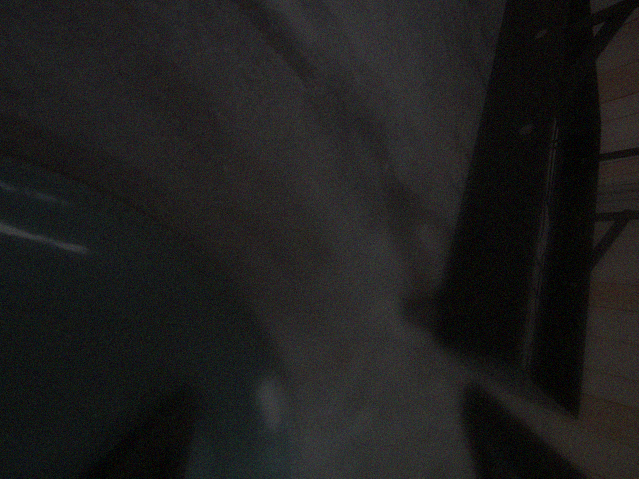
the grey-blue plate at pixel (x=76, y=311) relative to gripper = Left: 8 cm, up: 3 cm and forward: 0 cm
